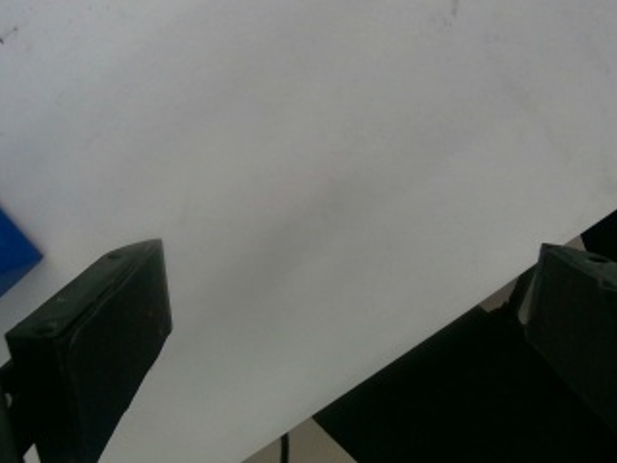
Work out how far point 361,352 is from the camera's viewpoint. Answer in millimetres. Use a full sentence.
Point 361,352 sits 217 mm from the camera.
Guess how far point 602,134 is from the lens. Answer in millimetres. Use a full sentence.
The z-distance from the camera to point 602,134 is 202 mm.
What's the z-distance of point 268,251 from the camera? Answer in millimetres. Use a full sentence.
From the viewpoint of this photo, point 268,251 is 201 mm away.
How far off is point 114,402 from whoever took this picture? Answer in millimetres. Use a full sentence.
Along the camera's viewing axis, point 114,402 is 71 mm out.
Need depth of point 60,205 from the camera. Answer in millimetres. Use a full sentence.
The distance from the camera to point 60,205 is 187 mm.
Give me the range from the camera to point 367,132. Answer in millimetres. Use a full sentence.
Point 367,132 sits 192 mm from the camera.
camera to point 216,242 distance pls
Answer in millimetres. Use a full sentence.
The distance between the camera and point 216,242 comes out to 197 mm.
